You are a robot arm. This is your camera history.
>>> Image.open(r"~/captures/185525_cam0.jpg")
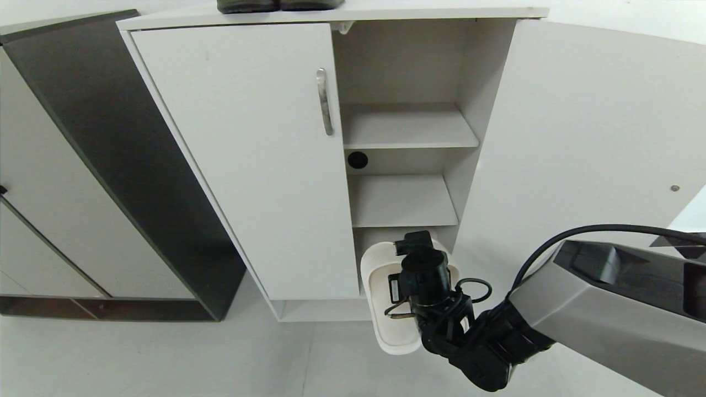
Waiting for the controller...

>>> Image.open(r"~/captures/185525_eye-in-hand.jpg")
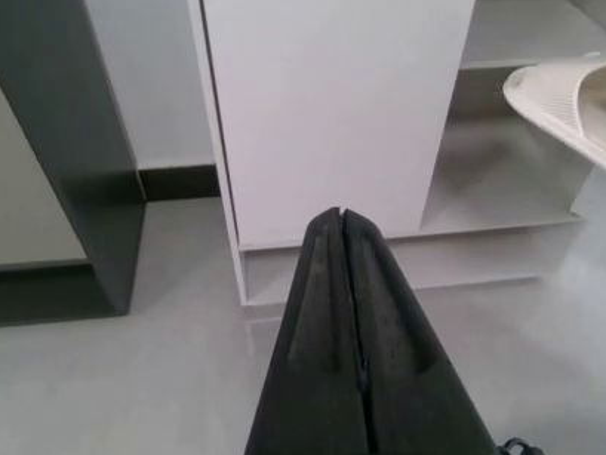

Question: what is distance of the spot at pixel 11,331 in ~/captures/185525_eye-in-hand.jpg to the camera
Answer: 32.1 inches

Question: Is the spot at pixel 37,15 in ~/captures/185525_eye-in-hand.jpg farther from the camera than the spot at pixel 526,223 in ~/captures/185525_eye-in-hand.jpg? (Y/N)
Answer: N

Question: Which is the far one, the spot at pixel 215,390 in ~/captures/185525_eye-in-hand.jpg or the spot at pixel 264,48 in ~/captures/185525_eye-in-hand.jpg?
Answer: the spot at pixel 215,390 in ~/captures/185525_eye-in-hand.jpg

